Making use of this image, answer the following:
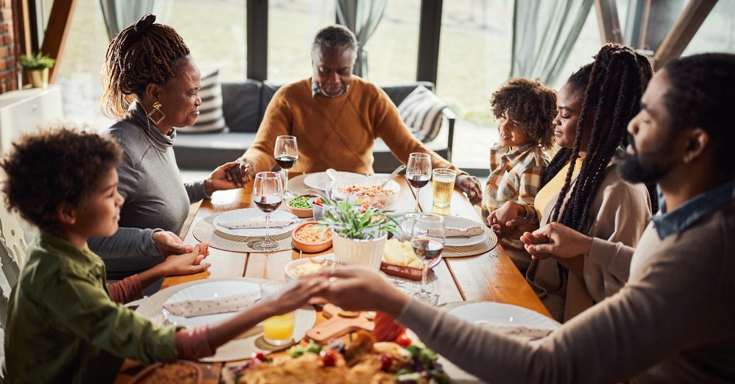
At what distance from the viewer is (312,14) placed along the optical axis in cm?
533

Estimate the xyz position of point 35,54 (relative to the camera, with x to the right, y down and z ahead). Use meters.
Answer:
(-2.77, -1.15, 4.95)

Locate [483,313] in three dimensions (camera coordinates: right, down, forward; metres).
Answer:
(0.26, 0.27, 1.32)

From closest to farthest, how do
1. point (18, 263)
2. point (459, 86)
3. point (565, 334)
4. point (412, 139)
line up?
1. point (565, 334)
2. point (18, 263)
3. point (412, 139)
4. point (459, 86)

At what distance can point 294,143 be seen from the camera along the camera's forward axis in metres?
2.19

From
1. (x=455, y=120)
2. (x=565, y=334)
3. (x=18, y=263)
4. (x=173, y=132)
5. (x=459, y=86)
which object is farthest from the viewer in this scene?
(x=459, y=86)

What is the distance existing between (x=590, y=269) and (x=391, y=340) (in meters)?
0.78

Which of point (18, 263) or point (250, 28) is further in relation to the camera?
point (250, 28)

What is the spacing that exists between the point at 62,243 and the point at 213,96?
3.77m

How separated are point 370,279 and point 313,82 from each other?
193 cm

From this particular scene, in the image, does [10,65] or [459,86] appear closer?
[10,65]

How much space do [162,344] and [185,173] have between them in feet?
12.8

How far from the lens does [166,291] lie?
54.0 inches

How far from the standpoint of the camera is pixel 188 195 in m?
2.17

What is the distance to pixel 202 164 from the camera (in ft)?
14.9

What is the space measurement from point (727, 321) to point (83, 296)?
3.90 ft

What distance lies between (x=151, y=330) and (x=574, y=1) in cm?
503

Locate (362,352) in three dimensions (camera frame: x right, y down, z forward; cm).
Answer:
(-1, 31, 114)

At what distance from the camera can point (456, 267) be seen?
1624 millimetres

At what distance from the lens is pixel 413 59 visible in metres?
6.56

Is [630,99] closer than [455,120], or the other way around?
[630,99]

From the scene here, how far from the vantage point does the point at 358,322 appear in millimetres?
1270

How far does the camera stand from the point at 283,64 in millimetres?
5746
